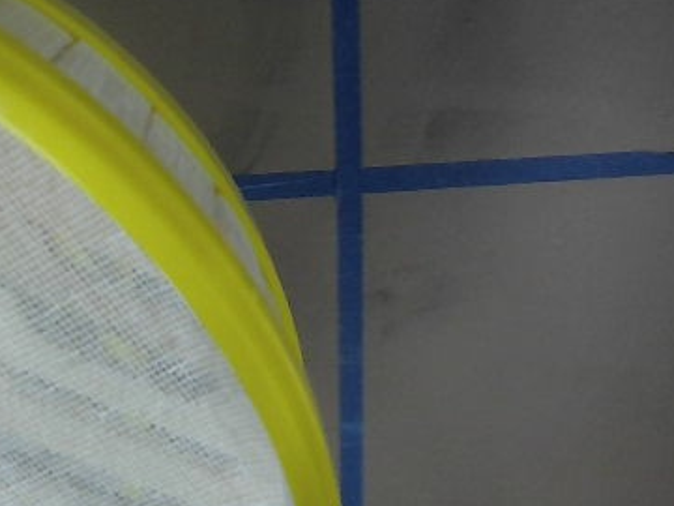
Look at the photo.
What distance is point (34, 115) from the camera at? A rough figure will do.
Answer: 115 millimetres
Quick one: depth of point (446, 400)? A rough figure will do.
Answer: 367 millimetres
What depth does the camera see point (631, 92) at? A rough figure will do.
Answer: 341 millimetres
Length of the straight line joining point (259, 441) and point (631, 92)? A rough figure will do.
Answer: 236 millimetres
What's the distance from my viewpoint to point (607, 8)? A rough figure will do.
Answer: 330 millimetres
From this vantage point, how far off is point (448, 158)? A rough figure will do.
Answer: 336 millimetres
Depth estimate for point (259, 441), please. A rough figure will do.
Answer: 167 millimetres
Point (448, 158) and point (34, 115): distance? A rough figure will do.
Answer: 236 millimetres
